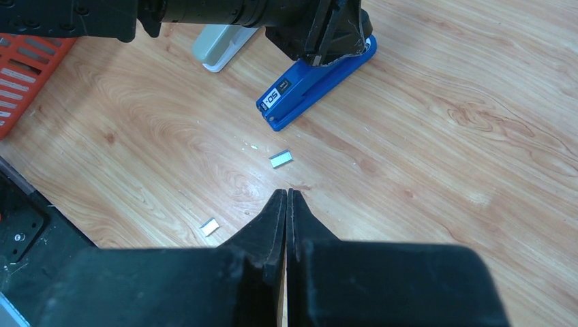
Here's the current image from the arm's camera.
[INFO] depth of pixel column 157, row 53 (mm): 390
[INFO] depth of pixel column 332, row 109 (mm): 332
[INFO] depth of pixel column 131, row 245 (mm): 352
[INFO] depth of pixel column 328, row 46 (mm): 244
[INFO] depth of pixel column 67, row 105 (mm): 405
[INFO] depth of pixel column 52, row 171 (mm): 392
